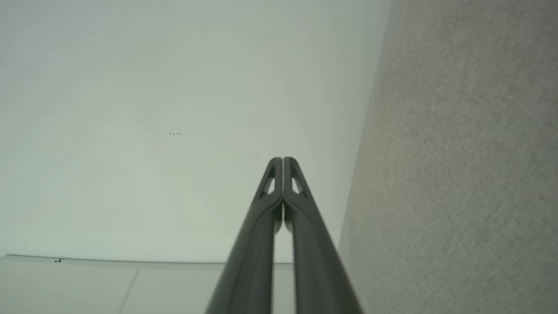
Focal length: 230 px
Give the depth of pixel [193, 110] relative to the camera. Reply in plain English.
Estimated at 0.501 meters.
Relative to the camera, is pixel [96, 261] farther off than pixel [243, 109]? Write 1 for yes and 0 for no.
1
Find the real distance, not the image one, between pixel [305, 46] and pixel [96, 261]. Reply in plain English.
Somewhere around 0.972 meters.
